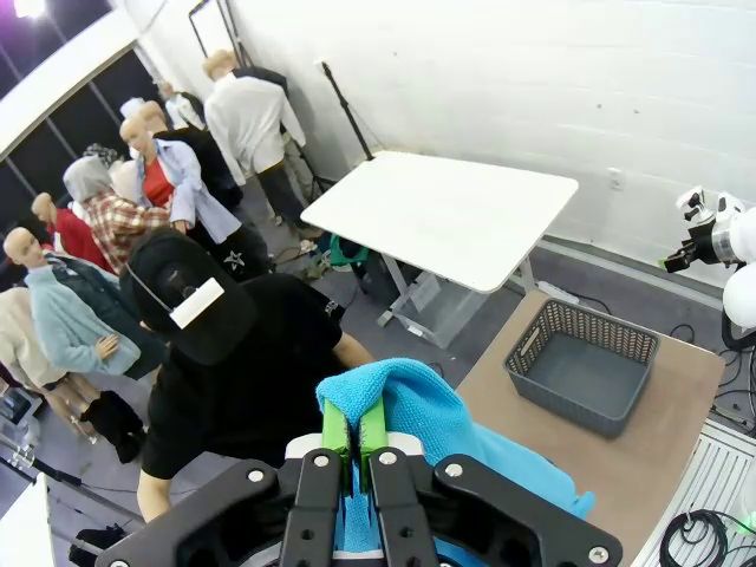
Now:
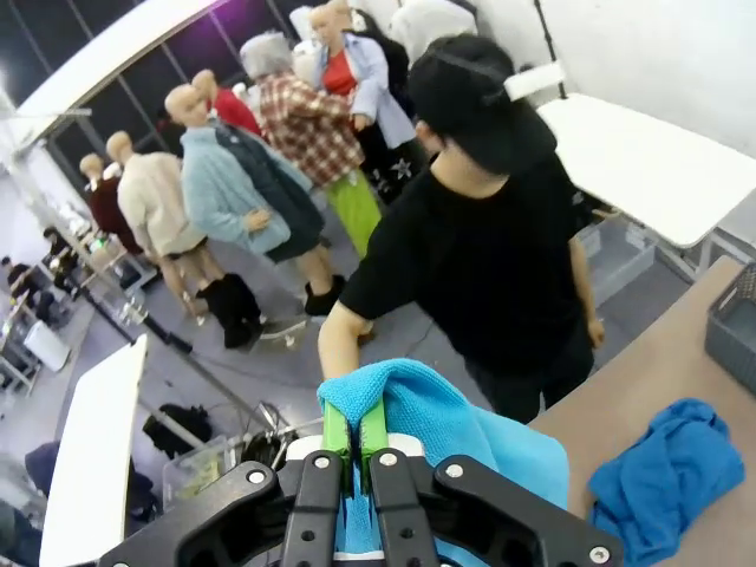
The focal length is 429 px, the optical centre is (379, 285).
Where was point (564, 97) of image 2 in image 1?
[370, 158]
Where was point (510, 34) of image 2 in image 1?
[322, 96]
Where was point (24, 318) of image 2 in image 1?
out of view
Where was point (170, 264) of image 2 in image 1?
[49, 393]
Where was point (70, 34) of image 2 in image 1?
out of view
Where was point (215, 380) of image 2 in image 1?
[111, 505]
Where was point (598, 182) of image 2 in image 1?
[403, 245]
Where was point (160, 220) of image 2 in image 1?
[28, 354]
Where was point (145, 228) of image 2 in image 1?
[18, 364]
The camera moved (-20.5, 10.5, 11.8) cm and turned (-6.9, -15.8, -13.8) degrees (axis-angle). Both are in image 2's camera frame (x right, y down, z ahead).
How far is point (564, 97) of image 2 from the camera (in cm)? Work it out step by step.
Match in image 1: (370, 158)
Lens distortion: too large to triangulate
Depth ≈ 185.4 cm
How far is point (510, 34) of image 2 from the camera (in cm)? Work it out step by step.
Match in image 1: (322, 96)
Lens distortion: too large to triangulate
Depth ≈ 273.9 cm
